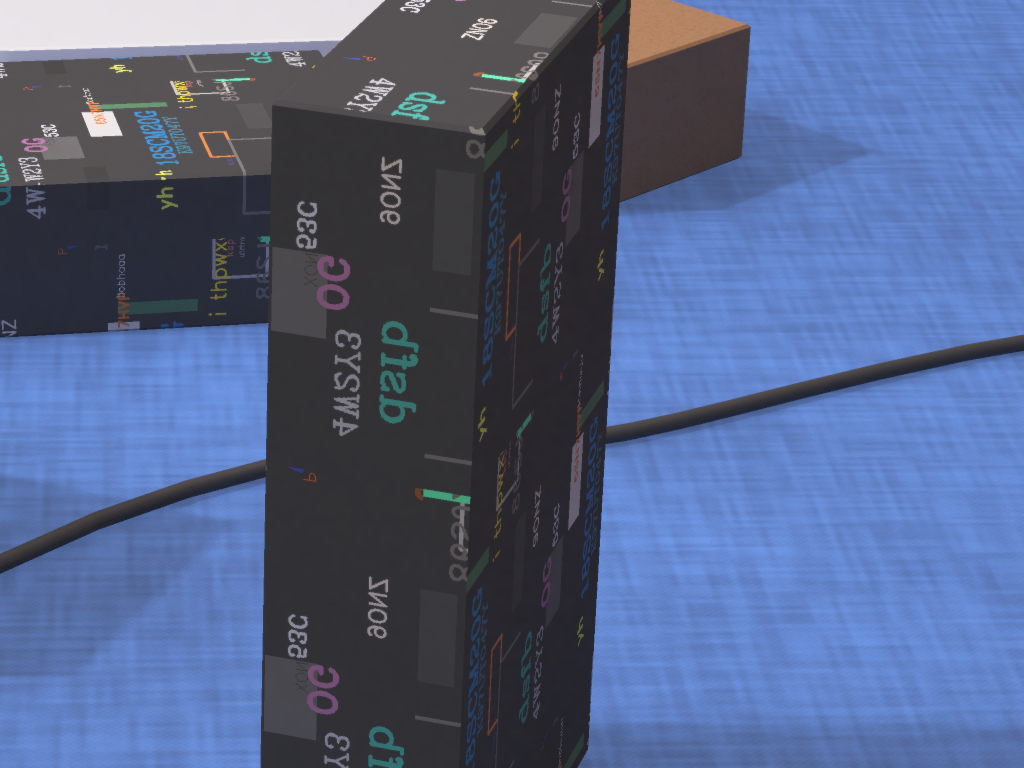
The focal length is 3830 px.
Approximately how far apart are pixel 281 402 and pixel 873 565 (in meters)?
0.233

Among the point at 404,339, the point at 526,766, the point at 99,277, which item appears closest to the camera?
the point at 404,339

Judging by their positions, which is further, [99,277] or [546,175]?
[99,277]

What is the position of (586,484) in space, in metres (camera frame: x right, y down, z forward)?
(0.014, 0.019, 0.712)

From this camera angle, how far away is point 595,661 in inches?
30.91

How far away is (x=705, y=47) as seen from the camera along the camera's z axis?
1032mm

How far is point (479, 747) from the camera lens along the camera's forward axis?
0.662 meters

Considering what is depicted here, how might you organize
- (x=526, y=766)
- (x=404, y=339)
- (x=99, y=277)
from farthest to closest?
(x=99, y=277) → (x=526, y=766) → (x=404, y=339)

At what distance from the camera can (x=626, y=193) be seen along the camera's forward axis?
1025 millimetres

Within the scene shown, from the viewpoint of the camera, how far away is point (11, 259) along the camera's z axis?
0.916 metres

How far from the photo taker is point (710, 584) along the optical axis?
0.819 metres

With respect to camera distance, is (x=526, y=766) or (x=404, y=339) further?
(x=526, y=766)

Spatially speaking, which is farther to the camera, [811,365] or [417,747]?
[811,365]

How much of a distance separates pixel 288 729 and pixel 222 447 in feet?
0.727

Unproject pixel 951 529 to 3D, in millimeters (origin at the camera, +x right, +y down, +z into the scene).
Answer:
(98, 32, 849)

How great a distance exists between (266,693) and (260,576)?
0.159 m

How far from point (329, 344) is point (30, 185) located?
0.979 feet

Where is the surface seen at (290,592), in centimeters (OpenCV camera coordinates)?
(-3.7, 3.5, 64.7)

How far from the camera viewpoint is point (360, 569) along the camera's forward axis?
0.641 m

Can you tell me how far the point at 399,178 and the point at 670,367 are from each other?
0.320 m

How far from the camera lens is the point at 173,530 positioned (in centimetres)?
83.2

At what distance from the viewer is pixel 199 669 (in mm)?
775

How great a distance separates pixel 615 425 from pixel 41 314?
146 mm
